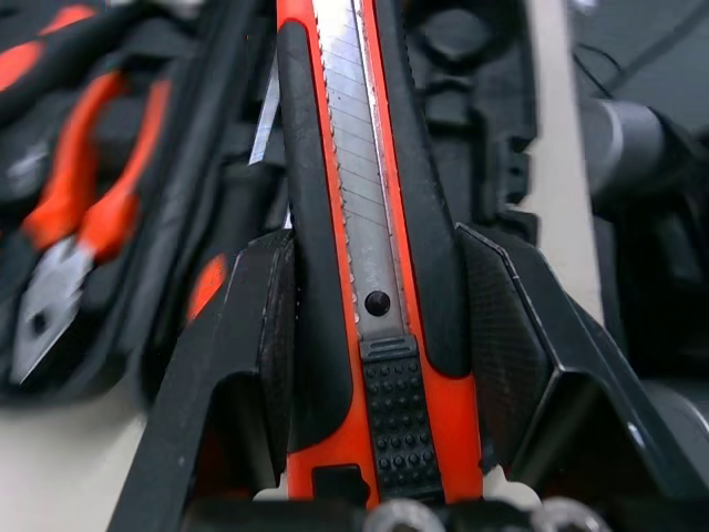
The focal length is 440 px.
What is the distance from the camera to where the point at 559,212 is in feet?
0.616

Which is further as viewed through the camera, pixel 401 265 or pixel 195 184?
pixel 195 184

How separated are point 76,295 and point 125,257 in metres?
0.023

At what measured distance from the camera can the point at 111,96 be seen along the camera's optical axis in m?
0.208

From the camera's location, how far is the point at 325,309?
84mm

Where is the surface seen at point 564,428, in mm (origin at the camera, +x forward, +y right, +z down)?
(59, 29, 22)

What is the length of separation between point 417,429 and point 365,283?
1.12 inches

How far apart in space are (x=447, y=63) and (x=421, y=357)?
0.617ft

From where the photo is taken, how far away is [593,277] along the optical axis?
17.9 centimetres

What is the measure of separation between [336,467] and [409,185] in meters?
0.057

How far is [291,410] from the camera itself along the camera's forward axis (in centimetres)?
7.9

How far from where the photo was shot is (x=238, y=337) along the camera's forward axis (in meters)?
0.060

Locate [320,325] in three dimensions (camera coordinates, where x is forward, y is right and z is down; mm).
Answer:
(83, -7, 11)

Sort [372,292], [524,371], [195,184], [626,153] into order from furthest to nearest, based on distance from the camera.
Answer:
[626,153], [195,184], [372,292], [524,371]

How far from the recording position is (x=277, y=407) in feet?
0.209

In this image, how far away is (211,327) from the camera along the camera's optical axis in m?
0.062

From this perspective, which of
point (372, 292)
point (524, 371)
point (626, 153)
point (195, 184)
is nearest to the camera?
point (524, 371)

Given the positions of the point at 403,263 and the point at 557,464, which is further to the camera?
the point at 403,263

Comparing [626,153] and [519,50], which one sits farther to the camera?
[626,153]

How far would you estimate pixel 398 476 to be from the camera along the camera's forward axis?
73 millimetres

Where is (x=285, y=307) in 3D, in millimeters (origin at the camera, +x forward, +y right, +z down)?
(71, -11, 7)

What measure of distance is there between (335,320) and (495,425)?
0.109 ft

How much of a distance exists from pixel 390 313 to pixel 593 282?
131 millimetres
